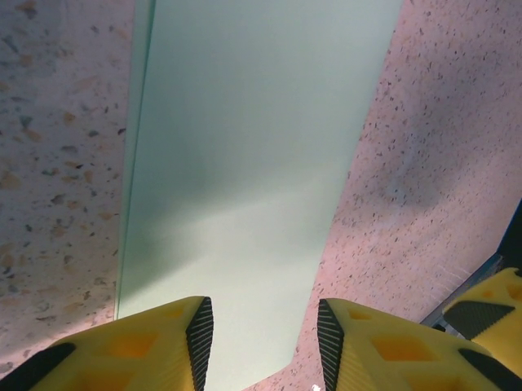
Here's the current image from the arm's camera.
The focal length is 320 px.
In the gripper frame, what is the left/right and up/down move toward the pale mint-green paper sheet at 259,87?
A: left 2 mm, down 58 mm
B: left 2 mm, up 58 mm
B
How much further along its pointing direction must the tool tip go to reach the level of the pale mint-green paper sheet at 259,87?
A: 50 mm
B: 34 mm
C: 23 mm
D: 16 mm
B
